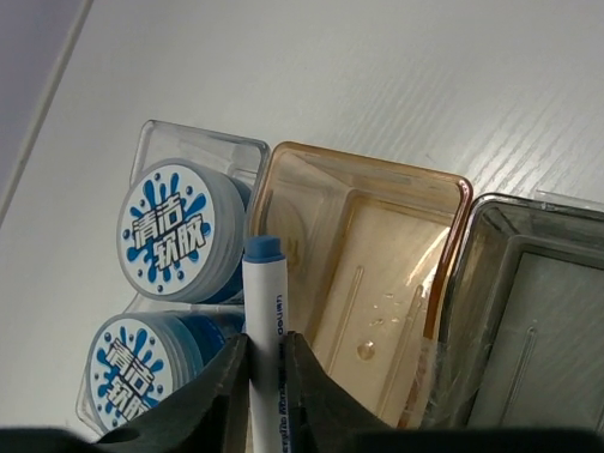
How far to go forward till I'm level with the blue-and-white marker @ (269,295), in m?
Roughly 0.007 meters.

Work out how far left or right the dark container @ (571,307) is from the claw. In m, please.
Right by 0.119 meters.

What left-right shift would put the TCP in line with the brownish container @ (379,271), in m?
Right by 0.051 meters.

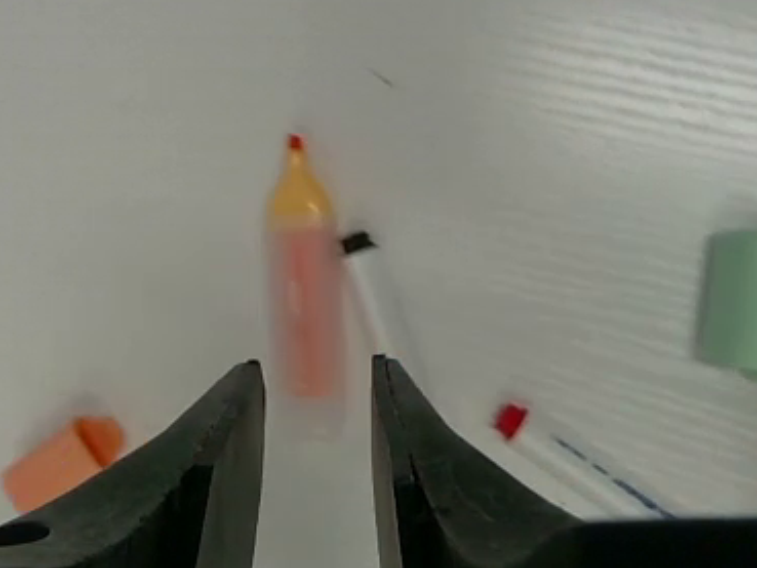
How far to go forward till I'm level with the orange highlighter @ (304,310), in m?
Roughly 0.081 meters.

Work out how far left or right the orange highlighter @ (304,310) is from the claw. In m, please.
Left by 0.008 meters.

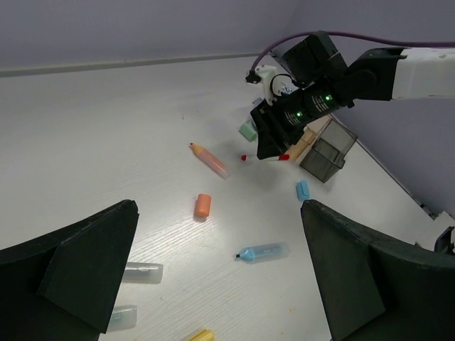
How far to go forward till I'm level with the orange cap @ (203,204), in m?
Roughly 0.179 meters.

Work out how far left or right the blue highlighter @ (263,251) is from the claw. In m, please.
Right by 0.064 meters.

